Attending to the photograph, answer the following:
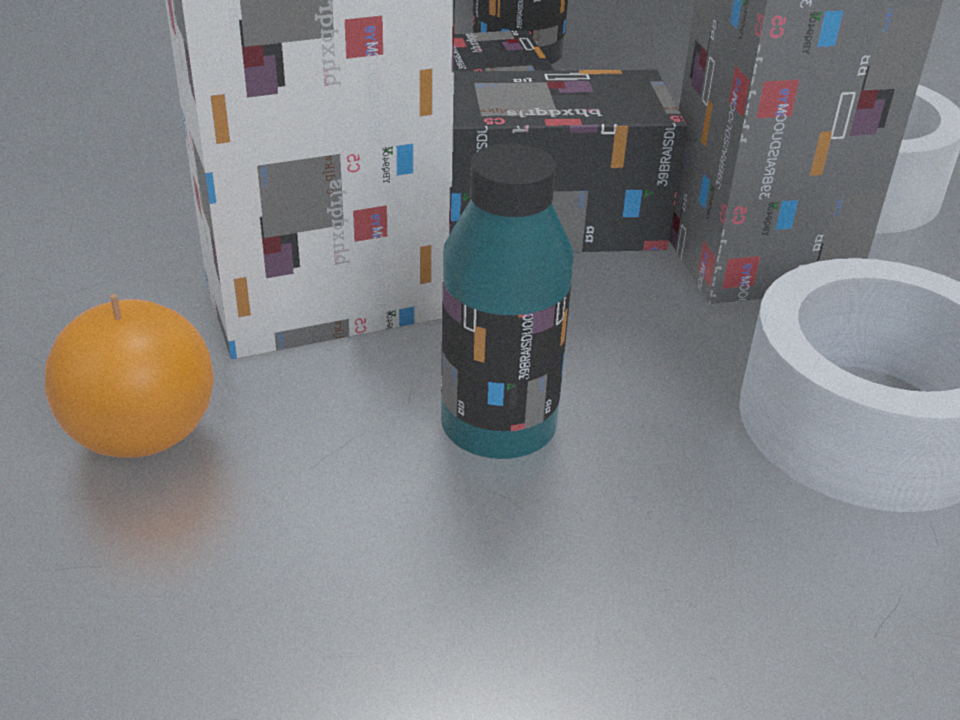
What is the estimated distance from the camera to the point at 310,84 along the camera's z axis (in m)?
0.425

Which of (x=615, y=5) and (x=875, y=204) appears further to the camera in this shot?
(x=615, y=5)

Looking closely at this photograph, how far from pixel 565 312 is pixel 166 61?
1.452ft

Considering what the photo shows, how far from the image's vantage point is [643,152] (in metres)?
0.535

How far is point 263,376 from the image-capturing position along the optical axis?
48.0 centimetres

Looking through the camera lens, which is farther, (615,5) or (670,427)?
(615,5)

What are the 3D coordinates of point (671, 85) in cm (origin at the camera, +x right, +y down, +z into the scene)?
(12.7, -18.2, 73.4)

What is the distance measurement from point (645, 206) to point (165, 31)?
410mm

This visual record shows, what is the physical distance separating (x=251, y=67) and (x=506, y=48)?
1.052ft

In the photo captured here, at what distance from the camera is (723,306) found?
0.533 meters

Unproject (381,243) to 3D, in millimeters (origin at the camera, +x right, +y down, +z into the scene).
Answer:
(-43, -51, 480)

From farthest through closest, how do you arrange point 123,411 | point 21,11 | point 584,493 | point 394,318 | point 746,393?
point 21,11, point 394,318, point 746,393, point 584,493, point 123,411

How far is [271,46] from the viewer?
1.347 ft

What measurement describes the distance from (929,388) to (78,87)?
536 millimetres

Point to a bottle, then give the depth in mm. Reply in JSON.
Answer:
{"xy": [505, 307], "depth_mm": 398}

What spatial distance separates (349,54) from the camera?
16.67 inches

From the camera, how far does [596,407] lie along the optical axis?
47.1 centimetres

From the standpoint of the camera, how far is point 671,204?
554mm
